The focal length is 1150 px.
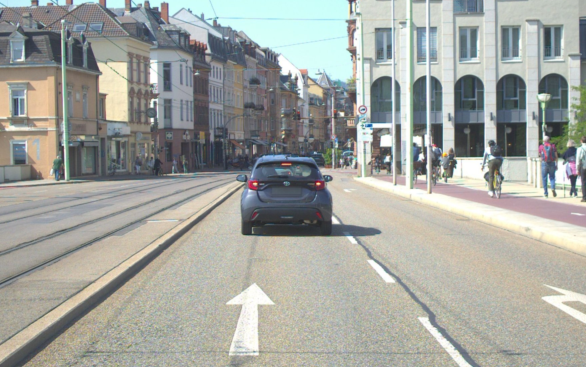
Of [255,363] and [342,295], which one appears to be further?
[342,295]

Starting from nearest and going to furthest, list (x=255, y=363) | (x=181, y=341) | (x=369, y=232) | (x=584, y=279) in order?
(x=255, y=363)
(x=181, y=341)
(x=584, y=279)
(x=369, y=232)

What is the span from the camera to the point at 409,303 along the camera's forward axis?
39.2ft

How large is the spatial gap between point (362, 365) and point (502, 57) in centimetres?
7191

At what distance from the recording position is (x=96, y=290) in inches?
477

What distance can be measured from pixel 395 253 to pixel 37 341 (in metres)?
9.76

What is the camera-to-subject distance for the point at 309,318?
1080cm

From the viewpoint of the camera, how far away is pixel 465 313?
11.3 meters

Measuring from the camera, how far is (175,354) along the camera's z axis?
29.0 feet

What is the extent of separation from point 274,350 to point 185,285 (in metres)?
4.70

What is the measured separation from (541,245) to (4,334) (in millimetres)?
12539

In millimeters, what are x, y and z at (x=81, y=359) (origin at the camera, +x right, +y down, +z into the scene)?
(-1567, 1288, 8495)

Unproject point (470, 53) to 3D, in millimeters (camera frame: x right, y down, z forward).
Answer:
(12158, -8804, 78664)

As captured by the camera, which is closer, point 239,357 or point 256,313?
point 239,357

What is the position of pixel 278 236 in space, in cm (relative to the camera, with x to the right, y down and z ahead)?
(-27, 98, 2160)

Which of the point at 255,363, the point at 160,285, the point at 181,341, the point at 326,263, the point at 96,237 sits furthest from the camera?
the point at 96,237

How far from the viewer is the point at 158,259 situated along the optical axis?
16.7 metres

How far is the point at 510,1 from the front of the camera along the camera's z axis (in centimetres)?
7811

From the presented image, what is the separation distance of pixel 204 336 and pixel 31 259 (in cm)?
720

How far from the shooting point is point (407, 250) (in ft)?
61.2

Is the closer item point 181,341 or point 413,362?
point 413,362

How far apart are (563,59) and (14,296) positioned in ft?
230

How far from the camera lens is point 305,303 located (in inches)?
468
